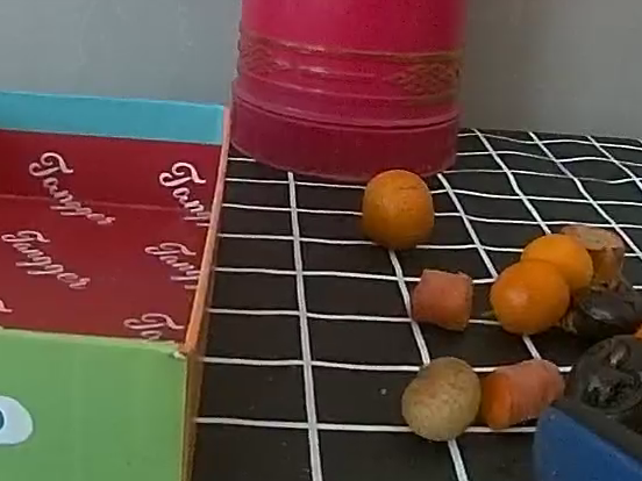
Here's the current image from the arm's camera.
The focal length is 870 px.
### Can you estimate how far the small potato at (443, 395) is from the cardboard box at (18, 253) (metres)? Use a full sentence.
In the real scene, the cardboard box at (18, 253) and the small potato at (443, 395) are separated by 0.20 metres, point to point.

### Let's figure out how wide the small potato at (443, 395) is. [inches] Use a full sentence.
From the image, the width of the small potato at (443, 395) is estimated at 1 inch.

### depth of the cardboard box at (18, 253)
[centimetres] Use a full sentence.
The distance from the camera to the cardboard box at (18, 253) is 38 centimetres.

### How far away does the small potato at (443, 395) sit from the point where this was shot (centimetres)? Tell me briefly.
The small potato at (443, 395) sits 27 centimetres from the camera.

